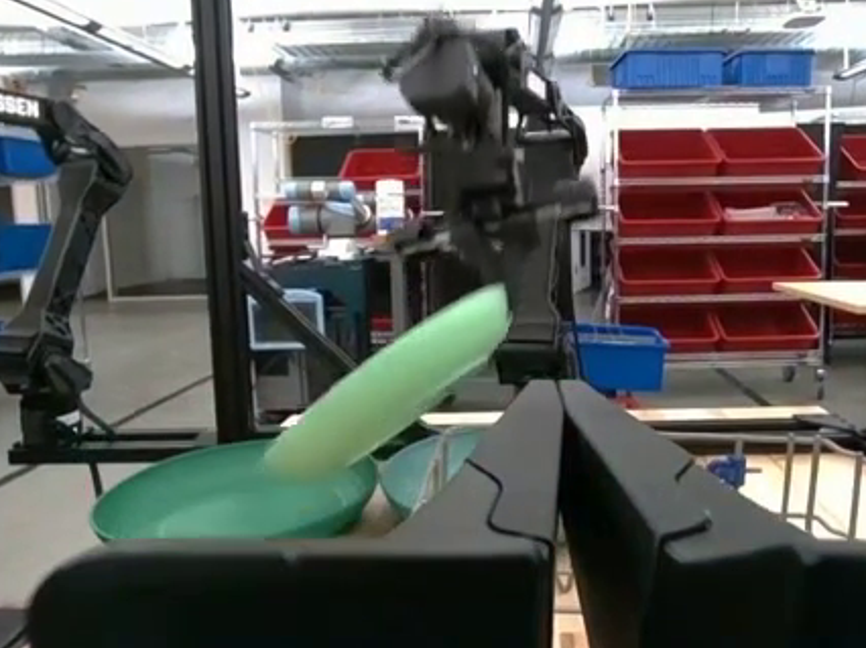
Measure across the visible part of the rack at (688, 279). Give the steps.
True span ~ 129.6 cm
Opposite edges: (610, 240), (830, 240)
Span in the image = 830 - 610 = 220 px
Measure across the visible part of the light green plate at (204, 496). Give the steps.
True span ~ 23.0 cm
Opposite edges: (110, 491), (372, 488)
Span in the image = sqrt((372 - 110)**2 + (491 - 488)**2) = 262 px
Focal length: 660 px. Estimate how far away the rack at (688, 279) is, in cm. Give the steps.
Depth = focal length * true span / span in the image = 660 * 129.6 / 220 = 388.8 cm
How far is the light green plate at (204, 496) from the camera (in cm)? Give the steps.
Depth = focal length * true span / span in the image = 660 * 23.0 / 262 = 57.9 cm
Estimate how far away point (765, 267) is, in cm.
375.4
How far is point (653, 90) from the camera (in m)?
3.635
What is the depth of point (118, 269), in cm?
520.3
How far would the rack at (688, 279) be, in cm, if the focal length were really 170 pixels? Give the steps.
Depth = focal length * true span / span in the image = 170 * 129.6 / 220 = 100.1 cm
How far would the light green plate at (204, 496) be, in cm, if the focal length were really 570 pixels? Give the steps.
Depth = focal length * true span / span in the image = 570 * 23.0 / 262 = 50.0 cm
